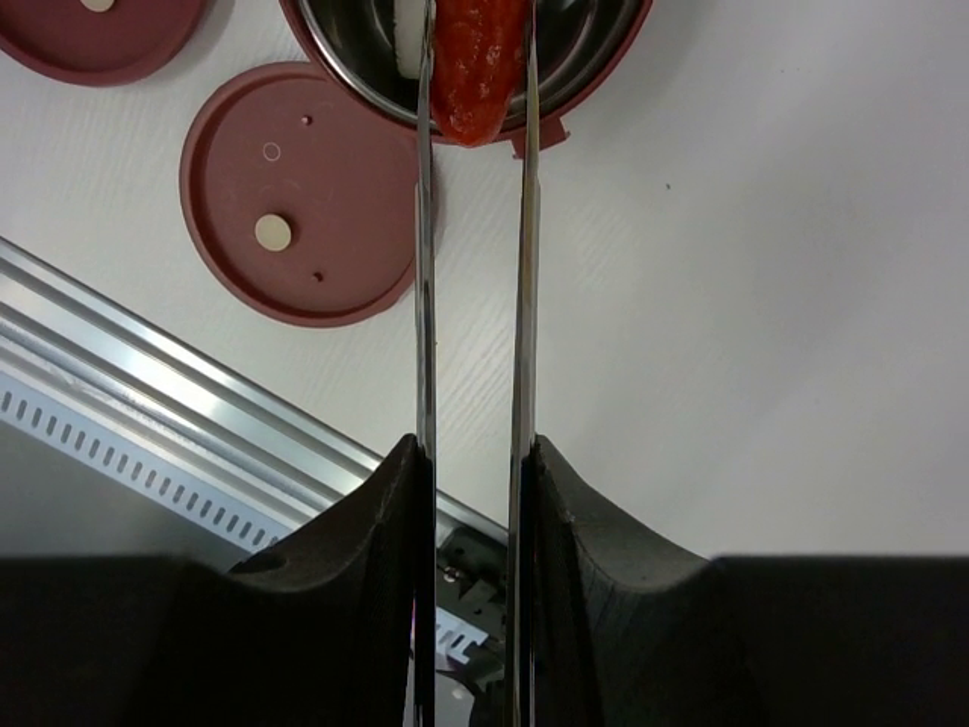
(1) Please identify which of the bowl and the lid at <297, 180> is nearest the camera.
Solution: bowl
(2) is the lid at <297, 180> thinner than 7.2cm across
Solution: nope
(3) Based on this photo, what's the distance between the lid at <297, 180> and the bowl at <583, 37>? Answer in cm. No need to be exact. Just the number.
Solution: 18
